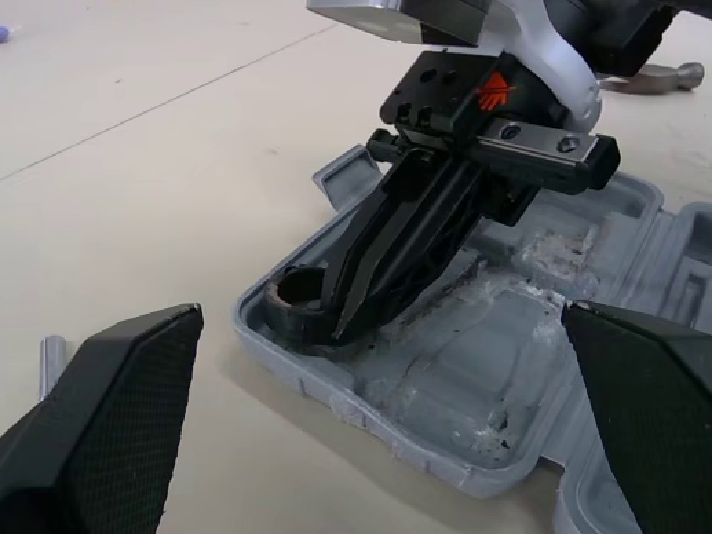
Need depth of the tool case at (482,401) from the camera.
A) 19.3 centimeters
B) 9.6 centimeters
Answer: A
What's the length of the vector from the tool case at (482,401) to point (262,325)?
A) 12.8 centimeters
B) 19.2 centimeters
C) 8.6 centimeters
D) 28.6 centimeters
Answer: C
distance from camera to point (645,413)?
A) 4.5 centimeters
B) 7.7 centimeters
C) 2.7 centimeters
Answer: B
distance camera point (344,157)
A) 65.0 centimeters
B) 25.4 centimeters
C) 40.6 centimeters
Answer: B
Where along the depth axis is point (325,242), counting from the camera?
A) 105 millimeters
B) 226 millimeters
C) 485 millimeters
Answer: B
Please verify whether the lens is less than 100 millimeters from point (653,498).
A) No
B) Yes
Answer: B
